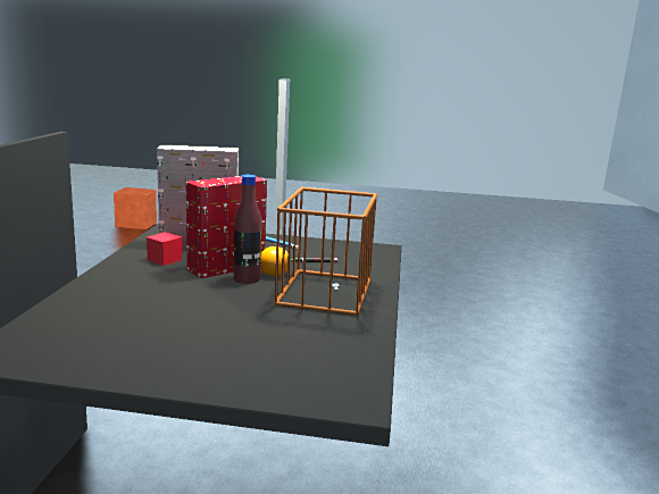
### Estimate the distance from the camera to the block at pixel (164, 249). (in cm)
146 cm

### Estimate the distance from the camera to the bottle at pixel (247, 235). (in cm)
136 cm

### Estimate the distance from the camera to the spot at pixel (242, 264). (in cm)
137 cm

### Estimate the distance from the camera to the box at pixel (216, 223). (in cm)
139 cm

### Estimate the distance from the camera to the spot at pixel (469, 455). (in cm)
206 cm

### Estimate the distance from the camera to the spot at pixel (205, 273). (in cm)
140 cm

